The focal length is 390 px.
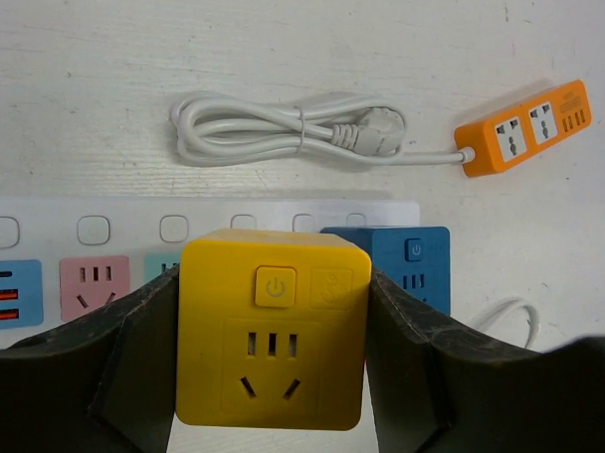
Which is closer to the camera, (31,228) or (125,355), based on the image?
(125,355)

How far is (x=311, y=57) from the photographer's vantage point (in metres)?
0.30

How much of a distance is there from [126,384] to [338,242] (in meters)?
0.08

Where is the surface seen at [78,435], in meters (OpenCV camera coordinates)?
(-0.041, 0.038, 0.068)

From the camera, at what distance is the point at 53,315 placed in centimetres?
19.7

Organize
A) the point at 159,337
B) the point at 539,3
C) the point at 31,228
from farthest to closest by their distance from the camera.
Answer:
the point at 539,3, the point at 31,228, the point at 159,337

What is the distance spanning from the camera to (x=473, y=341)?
77 mm

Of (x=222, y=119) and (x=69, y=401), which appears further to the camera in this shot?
(x=222, y=119)

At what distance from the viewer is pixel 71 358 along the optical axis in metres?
0.06

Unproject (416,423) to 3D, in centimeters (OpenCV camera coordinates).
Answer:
(2.4, 4.1, 8.1)

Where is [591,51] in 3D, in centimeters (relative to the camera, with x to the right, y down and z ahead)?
(33.2, -20.2, 45.7)

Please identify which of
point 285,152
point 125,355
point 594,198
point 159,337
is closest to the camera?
point 125,355

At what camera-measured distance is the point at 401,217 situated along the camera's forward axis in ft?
0.98

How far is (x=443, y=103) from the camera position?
0.36 m

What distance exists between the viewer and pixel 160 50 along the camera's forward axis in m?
0.25

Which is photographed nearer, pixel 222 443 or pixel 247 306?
pixel 247 306

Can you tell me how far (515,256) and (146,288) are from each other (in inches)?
15.36

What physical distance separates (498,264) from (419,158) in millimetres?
145

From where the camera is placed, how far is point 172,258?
224 millimetres

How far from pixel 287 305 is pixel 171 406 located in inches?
1.86

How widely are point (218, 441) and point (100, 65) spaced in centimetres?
25.8

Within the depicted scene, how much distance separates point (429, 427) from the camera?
74 millimetres

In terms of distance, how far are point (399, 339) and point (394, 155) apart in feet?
0.73
